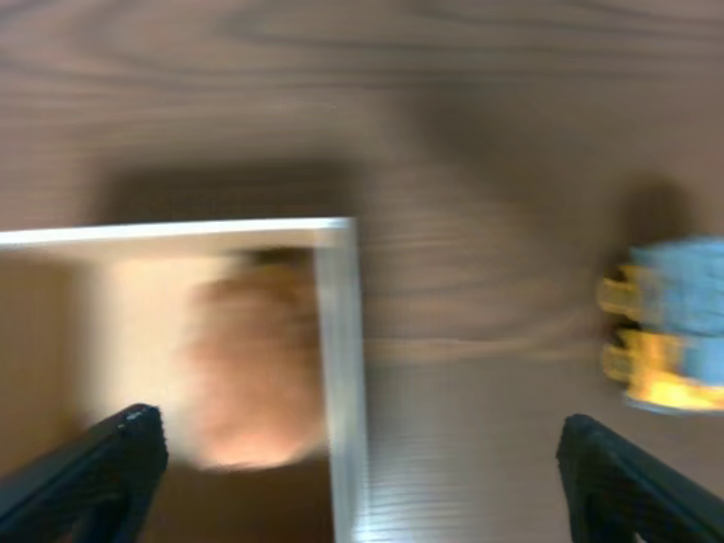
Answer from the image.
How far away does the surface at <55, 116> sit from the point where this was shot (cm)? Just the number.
34.1
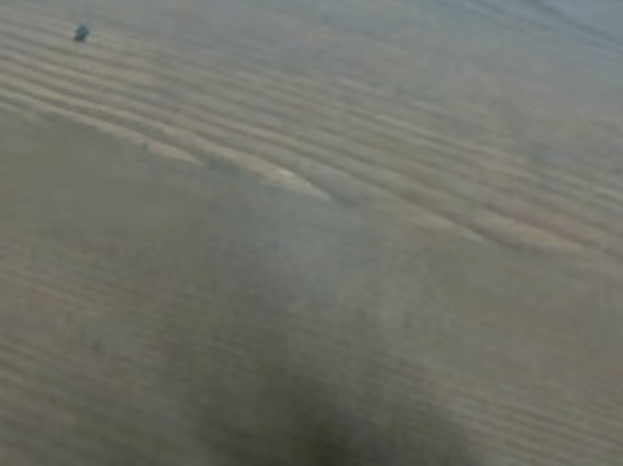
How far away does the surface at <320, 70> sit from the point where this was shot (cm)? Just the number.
38.5
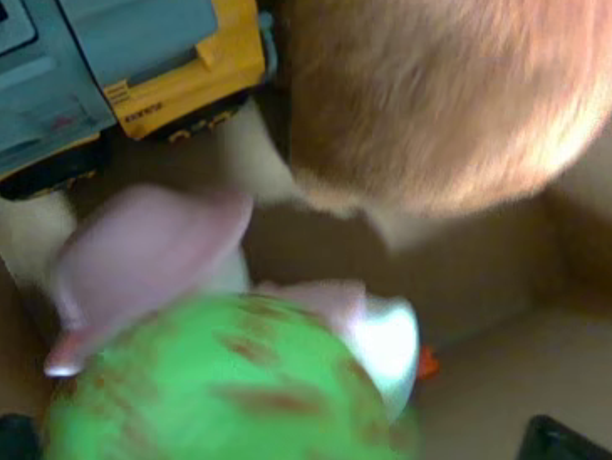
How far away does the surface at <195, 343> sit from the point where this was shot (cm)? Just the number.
9.2
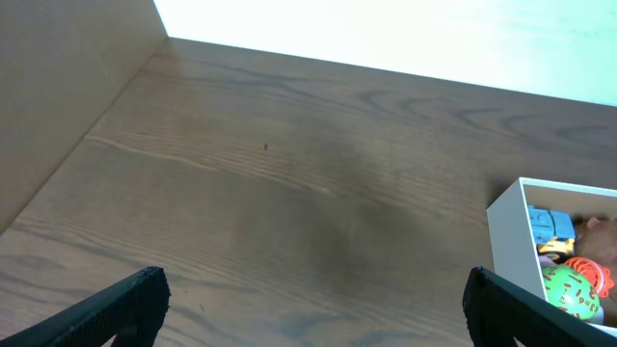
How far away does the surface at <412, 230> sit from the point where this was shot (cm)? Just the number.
50.0
